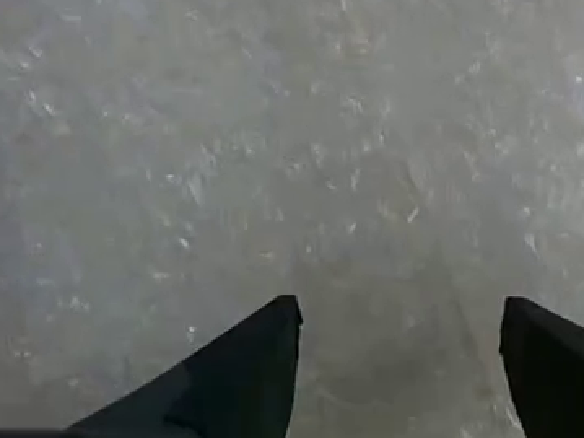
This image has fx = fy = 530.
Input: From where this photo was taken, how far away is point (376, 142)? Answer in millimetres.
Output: 117
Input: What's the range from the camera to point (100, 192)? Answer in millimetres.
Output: 116
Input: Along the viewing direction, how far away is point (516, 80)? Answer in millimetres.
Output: 119
